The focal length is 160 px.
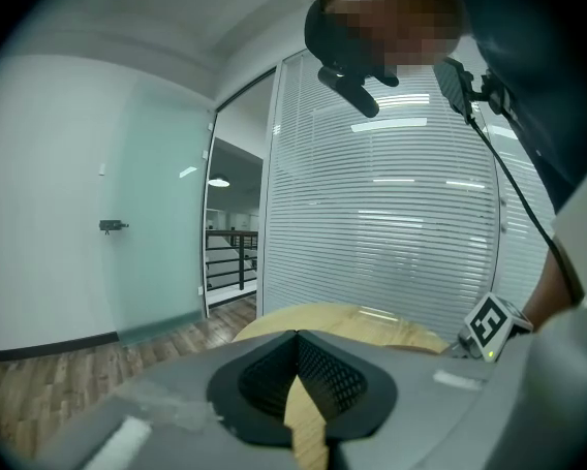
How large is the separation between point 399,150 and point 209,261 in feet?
6.614

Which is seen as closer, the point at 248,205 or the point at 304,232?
the point at 304,232

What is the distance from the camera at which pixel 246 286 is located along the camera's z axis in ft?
7.331

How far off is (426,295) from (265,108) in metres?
3.026

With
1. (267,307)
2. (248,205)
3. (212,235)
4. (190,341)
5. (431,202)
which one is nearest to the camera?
(431,202)

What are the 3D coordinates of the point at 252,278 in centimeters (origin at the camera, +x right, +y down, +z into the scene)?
(-65.3, 69.2, 237.6)

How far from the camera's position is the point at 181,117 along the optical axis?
111.4 cm

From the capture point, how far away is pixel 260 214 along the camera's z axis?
0.900 meters

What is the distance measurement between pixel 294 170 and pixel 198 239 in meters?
1.195

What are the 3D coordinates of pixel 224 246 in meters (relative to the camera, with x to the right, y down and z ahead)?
(-0.931, 0.146, 1.998)

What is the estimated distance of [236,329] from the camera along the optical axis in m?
1.397

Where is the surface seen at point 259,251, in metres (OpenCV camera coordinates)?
(-0.198, 0.097, 0.899)

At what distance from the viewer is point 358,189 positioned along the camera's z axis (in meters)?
0.625

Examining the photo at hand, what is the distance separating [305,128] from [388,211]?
0.600m

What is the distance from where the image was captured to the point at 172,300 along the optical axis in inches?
46.29

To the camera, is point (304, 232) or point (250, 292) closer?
point (304, 232)

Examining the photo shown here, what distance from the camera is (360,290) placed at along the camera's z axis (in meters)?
0.604

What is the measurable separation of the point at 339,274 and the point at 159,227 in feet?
4.765

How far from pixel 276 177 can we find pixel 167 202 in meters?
1.053

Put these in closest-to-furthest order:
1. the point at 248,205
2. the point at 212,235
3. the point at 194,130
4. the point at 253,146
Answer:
the point at 194,130
the point at 212,235
the point at 253,146
the point at 248,205

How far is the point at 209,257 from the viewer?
1812 millimetres

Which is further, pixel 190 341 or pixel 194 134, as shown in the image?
pixel 194 134

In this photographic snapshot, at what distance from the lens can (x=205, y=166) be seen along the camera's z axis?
1.397 m
